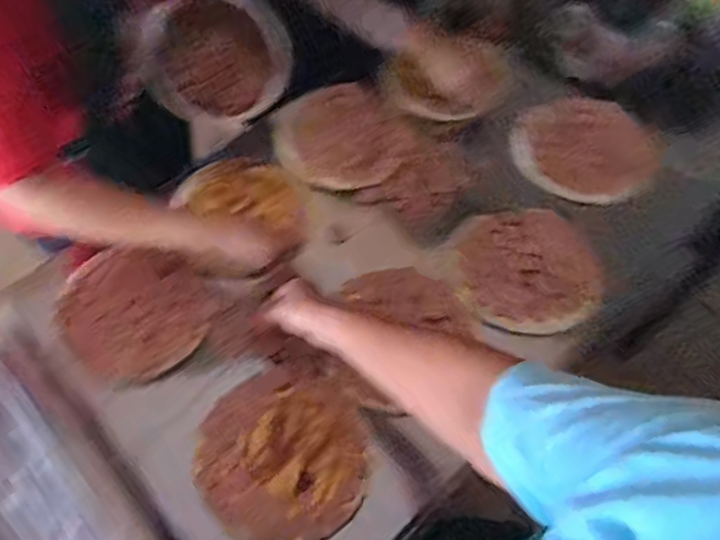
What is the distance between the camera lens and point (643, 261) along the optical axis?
0.891 meters

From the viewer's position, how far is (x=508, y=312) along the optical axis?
0.786 meters

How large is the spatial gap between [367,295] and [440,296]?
0.100 meters

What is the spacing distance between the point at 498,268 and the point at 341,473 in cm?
35.0

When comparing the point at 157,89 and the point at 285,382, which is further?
the point at 157,89

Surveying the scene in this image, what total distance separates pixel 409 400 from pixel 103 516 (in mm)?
306

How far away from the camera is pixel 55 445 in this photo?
0.565m

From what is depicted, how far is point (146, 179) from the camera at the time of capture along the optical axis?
0.830 m

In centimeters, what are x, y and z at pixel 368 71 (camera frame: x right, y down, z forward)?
(1.4, -31.4, 93.4)

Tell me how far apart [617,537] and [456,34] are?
3.153 feet

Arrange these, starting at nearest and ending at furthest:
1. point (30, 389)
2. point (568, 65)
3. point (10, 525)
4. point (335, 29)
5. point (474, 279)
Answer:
point (10, 525)
point (30, 389)
point (474, 279)
point (335, 29)
point (568, 65)

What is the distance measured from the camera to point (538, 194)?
949 mm

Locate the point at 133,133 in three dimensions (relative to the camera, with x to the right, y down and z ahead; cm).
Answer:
(-31.7, -19.1, 81.8)

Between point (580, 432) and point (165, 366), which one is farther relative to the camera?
point (165, 366)

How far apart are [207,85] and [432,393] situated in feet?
1.931

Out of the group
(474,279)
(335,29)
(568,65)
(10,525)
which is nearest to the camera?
(10,525)

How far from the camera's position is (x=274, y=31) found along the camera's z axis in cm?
89.0

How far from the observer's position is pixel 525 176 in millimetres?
951

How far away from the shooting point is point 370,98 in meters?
0.934

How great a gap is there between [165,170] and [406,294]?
1.286 ft

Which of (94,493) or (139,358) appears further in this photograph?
(139,358)

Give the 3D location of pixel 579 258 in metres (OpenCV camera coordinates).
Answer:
(0.302, -0.015, 0.810)

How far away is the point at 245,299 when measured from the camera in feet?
2.740
